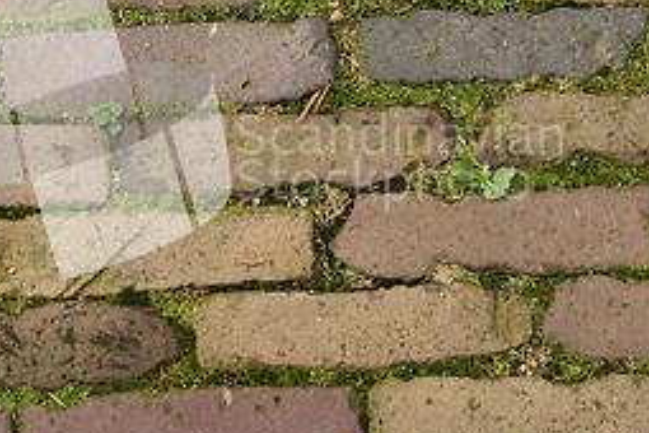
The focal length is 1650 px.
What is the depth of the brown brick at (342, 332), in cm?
105.1
